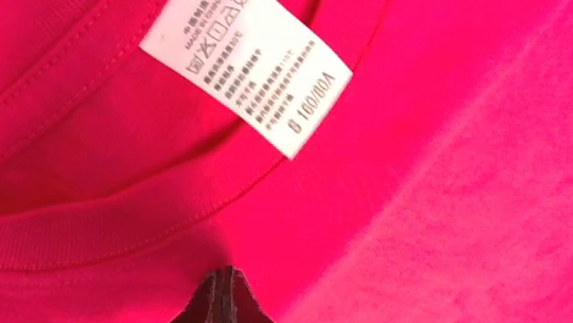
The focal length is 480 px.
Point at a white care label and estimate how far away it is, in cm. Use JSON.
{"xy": [245, 51], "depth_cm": 11.8}
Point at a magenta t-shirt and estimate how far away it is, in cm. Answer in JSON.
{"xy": [464, 174], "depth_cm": 18.2}
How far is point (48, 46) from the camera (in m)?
0.10
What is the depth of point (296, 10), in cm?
12.1
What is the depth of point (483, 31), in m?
0.15
